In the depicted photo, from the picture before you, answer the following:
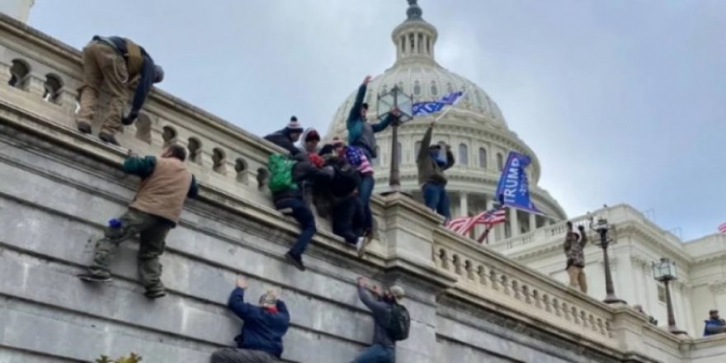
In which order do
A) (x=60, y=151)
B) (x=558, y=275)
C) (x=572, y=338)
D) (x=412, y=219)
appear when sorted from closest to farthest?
1. (x=60, y=151)
2. (x=412, y=219)
3. (x=572, y=338)
4. (x=558, y=275)

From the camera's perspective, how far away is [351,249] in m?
13.0

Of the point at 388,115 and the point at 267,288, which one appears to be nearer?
the point at 267,288

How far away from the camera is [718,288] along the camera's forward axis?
6575cm

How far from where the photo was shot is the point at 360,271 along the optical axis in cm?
1323

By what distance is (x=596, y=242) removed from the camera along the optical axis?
1897 inches

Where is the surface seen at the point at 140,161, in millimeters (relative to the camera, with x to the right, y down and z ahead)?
(-2589, -235, 10070)

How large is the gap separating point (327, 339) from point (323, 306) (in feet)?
1.54

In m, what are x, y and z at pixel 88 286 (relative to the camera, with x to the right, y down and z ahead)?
(-3.04, 1.17, 9.59)

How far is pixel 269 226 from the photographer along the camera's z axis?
39.1 ft

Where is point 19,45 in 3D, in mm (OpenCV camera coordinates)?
(-4008, -1583, 10086)

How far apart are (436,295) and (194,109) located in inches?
210

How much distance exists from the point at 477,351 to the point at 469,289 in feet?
3.64

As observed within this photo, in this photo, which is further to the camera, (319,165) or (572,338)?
(572,338)

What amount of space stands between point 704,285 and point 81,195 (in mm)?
64779

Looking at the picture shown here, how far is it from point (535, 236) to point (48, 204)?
58.7 m

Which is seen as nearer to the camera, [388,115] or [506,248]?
[388,115]

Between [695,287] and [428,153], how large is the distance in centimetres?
5687

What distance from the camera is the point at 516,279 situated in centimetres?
1750

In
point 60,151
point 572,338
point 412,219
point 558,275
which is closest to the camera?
point 60,151

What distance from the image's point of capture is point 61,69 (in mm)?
10531

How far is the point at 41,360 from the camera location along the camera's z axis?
8984mm

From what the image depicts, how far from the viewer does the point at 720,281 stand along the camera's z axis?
65875 mm
